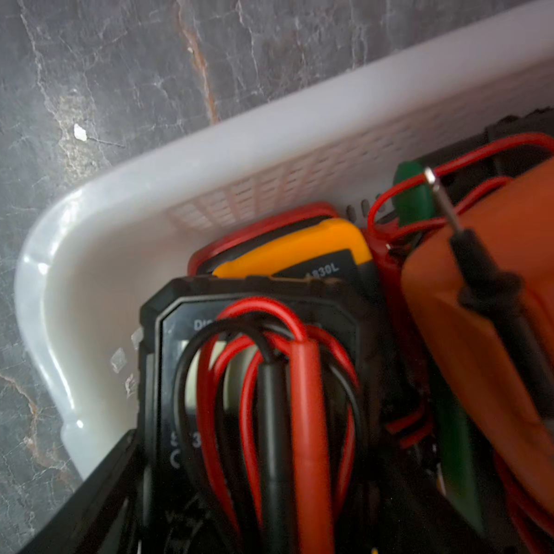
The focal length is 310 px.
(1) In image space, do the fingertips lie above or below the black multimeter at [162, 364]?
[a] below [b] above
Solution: a
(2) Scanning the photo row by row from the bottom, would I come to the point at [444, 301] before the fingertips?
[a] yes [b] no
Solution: b
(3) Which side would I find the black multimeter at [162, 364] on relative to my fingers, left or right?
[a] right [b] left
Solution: b
